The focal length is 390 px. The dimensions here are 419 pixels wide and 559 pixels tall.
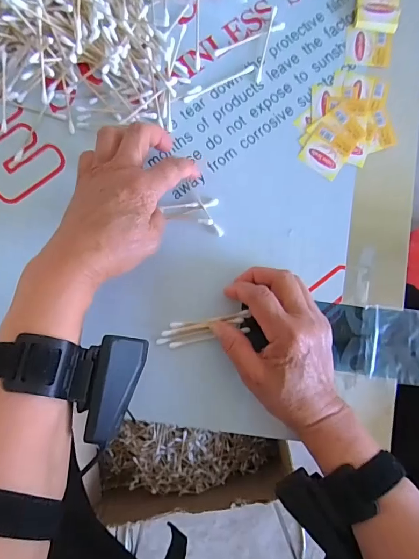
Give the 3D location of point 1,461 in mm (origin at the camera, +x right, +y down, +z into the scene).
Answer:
(-114, 100, 217)

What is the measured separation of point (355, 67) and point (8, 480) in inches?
17.06

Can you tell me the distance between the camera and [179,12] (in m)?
0.370

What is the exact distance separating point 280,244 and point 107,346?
0.603 feet

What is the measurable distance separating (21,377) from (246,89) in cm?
31.2

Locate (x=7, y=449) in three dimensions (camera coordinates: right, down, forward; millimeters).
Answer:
(-113, 95, 221)

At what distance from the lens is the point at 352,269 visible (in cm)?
36.5

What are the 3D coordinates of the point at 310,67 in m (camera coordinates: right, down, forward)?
(0.097, -0.203, 0.379)

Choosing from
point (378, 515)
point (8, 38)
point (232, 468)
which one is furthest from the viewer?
point (232, 468)

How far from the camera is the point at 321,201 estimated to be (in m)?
0.369

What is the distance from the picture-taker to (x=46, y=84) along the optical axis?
1.179ft

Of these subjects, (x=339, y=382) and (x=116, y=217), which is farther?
(x=339, y=382)

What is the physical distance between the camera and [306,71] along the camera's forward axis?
1.242ft

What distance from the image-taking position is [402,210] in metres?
0.369

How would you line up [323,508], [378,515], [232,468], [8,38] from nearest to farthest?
[378,515] < [323,508] < [8,38] < [232,468]

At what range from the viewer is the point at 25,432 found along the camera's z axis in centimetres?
22.8

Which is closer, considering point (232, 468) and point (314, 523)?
point (314, 523)

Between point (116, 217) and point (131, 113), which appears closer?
point (116, 217)

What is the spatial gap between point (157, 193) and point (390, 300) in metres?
0.232

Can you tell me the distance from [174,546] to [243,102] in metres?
0.431

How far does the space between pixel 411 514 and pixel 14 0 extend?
0.485 meters

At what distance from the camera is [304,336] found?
0.975ft

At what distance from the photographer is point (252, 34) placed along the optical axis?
379 mm
